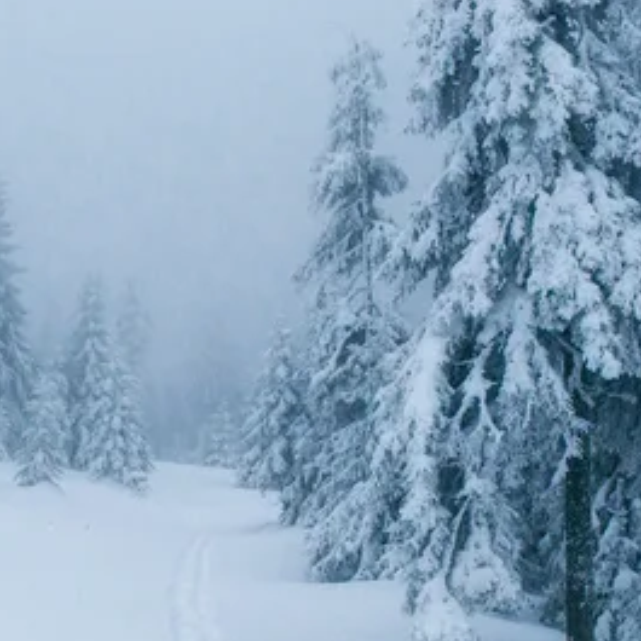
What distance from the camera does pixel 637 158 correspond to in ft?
49.9

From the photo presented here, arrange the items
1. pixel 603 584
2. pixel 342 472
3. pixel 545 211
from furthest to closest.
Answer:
pixel 342 472, pixel 603 584, pixel 545 211

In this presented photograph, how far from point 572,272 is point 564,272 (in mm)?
99

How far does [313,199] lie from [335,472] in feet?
24.4

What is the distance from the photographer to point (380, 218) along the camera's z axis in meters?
27.5

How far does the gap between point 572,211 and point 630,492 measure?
584 cm

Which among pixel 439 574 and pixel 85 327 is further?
pixel 85 327

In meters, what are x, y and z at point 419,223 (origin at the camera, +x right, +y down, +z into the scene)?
(1.55, -1.55, 16.05)

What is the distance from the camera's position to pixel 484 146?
1539 cm

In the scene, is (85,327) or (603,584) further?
(85,327)

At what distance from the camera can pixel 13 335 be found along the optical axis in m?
51.3

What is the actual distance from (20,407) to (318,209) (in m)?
30.0

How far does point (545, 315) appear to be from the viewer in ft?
47.9

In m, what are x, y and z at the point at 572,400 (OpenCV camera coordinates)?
(3.63, 1.14, 15.28)

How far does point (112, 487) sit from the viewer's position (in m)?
52.0

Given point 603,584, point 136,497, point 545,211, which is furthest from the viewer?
point 136,497

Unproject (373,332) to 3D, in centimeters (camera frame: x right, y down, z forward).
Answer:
(138, 30, 2708)

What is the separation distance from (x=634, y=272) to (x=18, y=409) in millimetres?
42804

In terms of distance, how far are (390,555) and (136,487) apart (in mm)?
40398

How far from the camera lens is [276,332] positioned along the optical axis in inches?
1952

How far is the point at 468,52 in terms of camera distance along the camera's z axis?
15.7 meters

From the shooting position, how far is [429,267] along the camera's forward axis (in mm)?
16374

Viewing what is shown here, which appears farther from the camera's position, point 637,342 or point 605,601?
point 605,601
